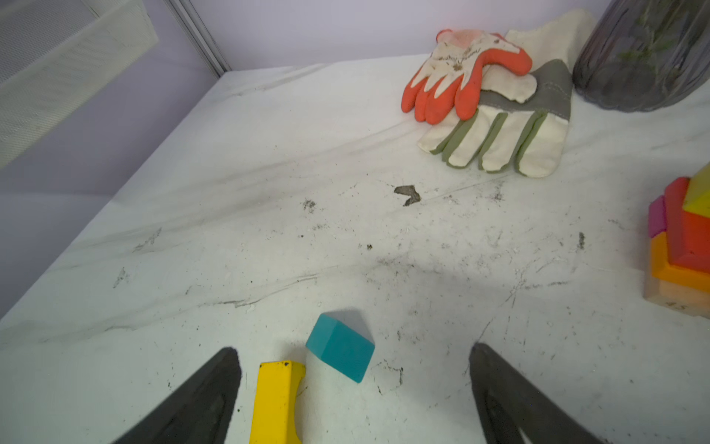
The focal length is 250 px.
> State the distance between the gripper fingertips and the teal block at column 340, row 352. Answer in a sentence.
The Euclidean distance from the gripper fingertips to the teal block at column 340, row 352 is 115 millimeters.
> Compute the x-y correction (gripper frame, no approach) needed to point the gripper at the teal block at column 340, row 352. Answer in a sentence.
Aligning the claw with the teal block at column 340, row 352 in the gripper's frame takes 6 millimeters to the left and 92 millimeters down.
